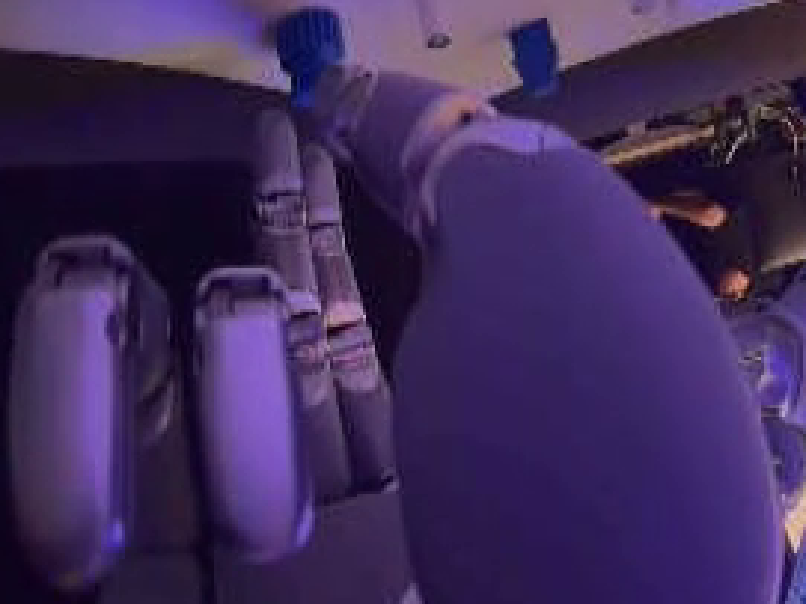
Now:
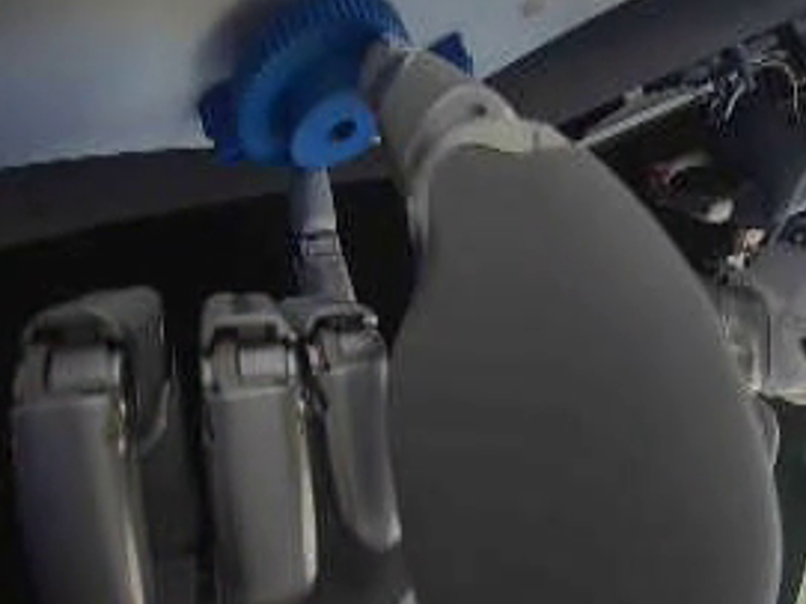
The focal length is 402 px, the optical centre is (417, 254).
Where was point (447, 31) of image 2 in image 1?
[536, 17]
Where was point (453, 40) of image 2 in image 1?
[541, 26]
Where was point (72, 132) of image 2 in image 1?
[123, 25]
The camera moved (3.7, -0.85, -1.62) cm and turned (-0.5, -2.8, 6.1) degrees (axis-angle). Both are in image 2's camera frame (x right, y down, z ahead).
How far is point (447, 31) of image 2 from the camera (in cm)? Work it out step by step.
Match in image 1: (536, 17)
Lens distortion: too large to triangulate
Estimated depth ≈ 16.7 cm
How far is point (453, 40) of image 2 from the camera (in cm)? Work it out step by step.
Match in image 1: (541, 26)
Lens distortion: too large to triangulate
Estimated depth ≈ 17.1 cm
